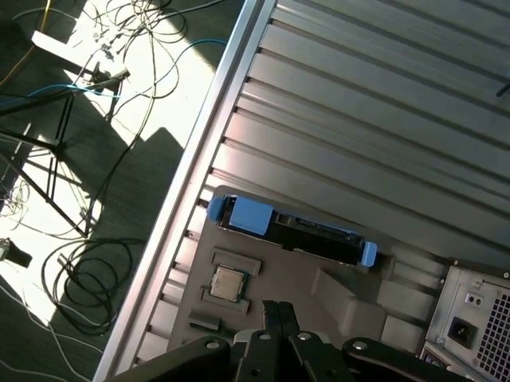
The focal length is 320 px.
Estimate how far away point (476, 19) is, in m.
0.39
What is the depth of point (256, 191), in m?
0.38
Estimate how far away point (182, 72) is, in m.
1.23
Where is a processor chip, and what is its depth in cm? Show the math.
Pixel: (227, 282)
Endpoints: (212, 279), (242, 288)
Apparent size = sqrt((242 - 212)^2 + (288 - 279)^2) = 31 px
Physical size ≈ 3.5 cm
Depth = focal length * physical size / apparent size = 320 * 3.5 / 31 = 36.1 cm
